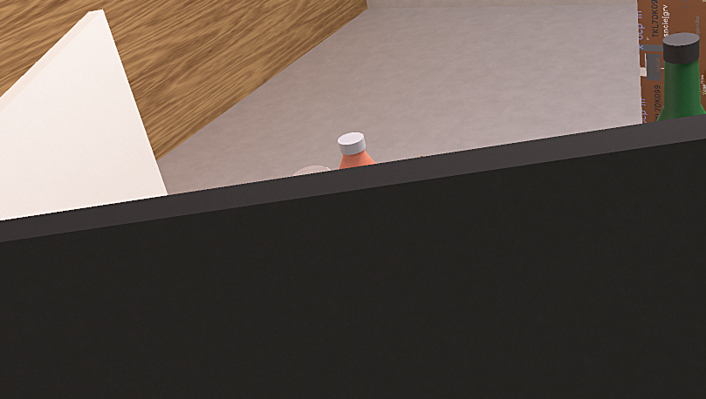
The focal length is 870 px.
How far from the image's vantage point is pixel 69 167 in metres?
0.979

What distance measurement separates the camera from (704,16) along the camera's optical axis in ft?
2.932

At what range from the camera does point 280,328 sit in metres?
0.379

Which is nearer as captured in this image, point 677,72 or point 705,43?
point 677,72

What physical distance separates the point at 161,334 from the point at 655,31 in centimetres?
72.5

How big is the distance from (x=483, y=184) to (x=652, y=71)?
69.3 centimetres

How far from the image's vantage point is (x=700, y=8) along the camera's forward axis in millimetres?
892

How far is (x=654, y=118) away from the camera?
98.5cm

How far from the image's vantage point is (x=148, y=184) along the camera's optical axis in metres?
1.206

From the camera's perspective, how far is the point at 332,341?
38.1 centimetres

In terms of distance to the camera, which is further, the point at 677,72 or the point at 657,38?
the point at 657,38

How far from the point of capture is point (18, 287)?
37.6cm

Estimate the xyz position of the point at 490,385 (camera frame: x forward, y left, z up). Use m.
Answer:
(0.388, -0.062, -0.083)

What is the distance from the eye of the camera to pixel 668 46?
0.760 meters

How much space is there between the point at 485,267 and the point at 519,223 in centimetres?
2.4

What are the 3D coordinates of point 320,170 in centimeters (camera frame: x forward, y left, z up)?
(106.2, 3.9, 3.6)

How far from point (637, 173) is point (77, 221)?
22.9 cm

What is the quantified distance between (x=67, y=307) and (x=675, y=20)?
745 mm

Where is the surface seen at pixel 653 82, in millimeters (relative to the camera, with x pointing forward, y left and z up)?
(964, -332, 130)

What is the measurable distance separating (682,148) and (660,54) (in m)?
0.667
